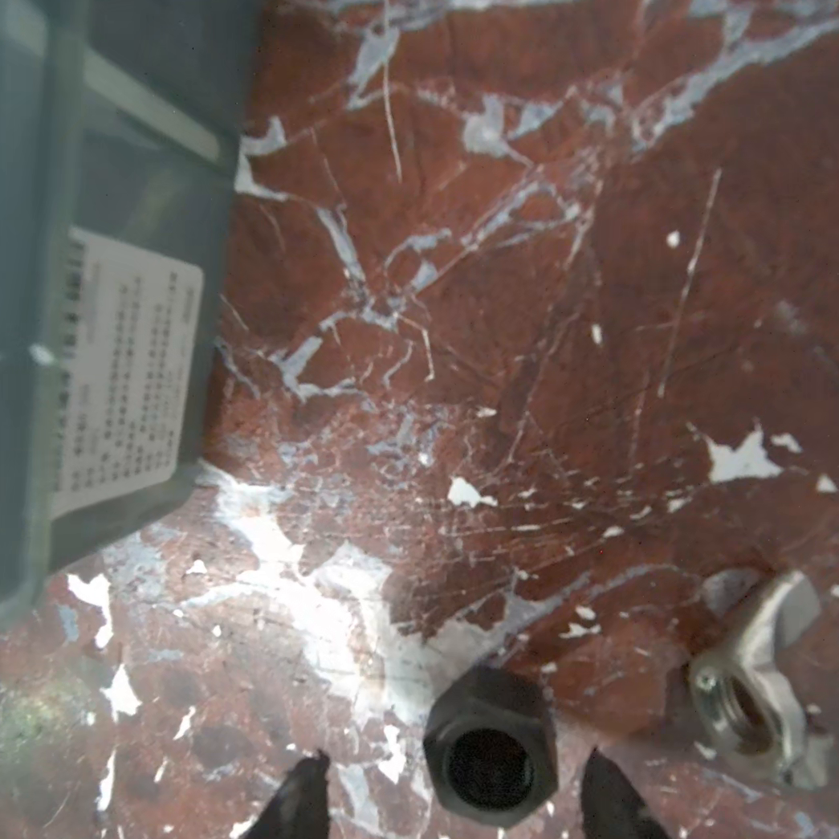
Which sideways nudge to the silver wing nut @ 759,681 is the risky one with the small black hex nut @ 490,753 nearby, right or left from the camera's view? left
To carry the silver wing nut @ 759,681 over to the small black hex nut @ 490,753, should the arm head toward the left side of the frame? yes
